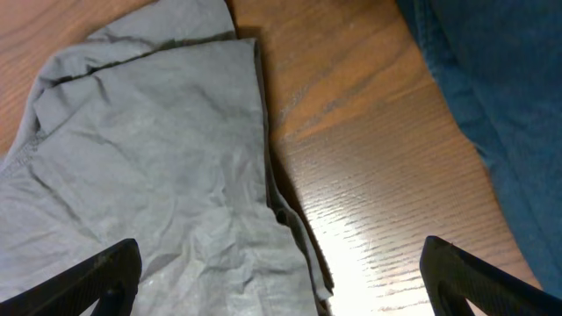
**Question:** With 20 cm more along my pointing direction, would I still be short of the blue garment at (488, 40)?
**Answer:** no

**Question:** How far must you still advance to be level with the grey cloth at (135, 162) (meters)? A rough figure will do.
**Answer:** It's 0.18 m.

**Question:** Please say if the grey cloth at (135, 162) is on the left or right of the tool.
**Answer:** Easy: left.

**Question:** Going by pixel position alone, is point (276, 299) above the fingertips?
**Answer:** No.

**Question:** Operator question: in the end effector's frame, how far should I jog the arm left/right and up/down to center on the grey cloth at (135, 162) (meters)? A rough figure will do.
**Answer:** The in-plane displacement from the gripper axis to the grey cloth at (135, 162) amounts to 0.14 m to the left and 0.05 m down.

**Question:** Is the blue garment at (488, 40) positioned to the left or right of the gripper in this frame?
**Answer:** The blue garment at (488, 40)? right.

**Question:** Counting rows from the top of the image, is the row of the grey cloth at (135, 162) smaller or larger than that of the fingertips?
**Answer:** The row number is smaller for the grey cloth at (135, 162).

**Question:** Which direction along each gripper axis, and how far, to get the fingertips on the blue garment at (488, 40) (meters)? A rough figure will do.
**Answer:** Shift 0.13 m to the right, 0.06 m up and 0.11 m forward.

